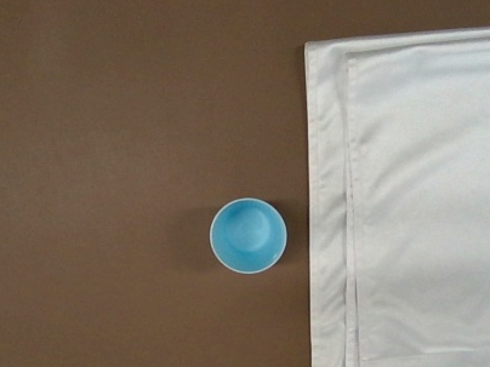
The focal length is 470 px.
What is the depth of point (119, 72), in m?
0.54
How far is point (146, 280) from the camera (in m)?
0.57
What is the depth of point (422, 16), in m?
0.52
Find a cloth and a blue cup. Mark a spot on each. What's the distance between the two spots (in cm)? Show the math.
Cloth: at (474, 261), depth ≈ 54.2 cm
Blue cup: at (249, 235), depth ≈ 54.3 cm
Gap in the image plane ≈ 26.4 cm
Depth gap = 54.3 - 54.2 = 0.1 cm
Total distance = √(gap in the image plane² + depth gap²) = √(26.4² + 0.1²) = 26.4 cm
